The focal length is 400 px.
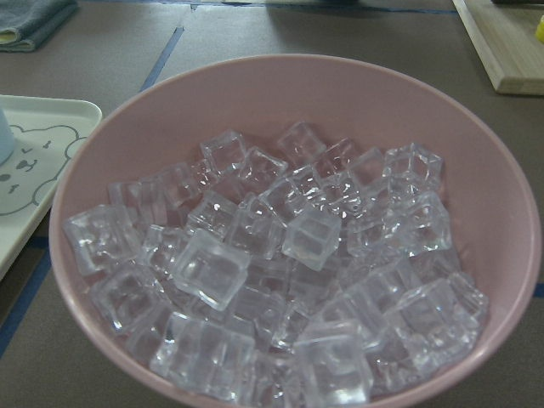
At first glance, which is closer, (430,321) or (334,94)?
(430,321)

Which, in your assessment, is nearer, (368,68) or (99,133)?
(99,133)

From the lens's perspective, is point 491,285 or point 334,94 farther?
point 334,94

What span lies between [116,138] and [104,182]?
0.081 ft

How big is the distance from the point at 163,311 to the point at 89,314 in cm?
2.7

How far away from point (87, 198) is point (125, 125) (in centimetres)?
4.7

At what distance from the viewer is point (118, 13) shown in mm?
511

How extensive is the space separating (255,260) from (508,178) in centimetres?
12.3

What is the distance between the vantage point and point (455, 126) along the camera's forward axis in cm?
20.6

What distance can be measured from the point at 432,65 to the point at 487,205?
0.28 metres

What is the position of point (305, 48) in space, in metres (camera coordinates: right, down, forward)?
(0.037, -0.178, 0.443)

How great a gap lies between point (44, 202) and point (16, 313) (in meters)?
0.08

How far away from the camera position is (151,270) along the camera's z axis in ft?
0.55

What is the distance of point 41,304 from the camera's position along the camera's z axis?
0.788 ft

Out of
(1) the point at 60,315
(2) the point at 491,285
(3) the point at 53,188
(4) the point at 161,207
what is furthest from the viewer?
(3) the point at 53,188

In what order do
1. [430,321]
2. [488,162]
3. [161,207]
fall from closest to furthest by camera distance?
[430,321], [488,162], [161,207]

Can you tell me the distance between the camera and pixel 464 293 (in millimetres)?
159

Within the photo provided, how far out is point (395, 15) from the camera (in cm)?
49.2

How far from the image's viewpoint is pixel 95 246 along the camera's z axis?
6.35 inches

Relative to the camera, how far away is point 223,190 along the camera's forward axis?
23.6cm

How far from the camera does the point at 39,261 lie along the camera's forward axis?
10.28 inches

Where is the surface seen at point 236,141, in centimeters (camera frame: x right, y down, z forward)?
(-2.3, -4.1, 25.0)

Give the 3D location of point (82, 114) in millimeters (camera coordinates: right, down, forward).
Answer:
(-175, -84, 362)
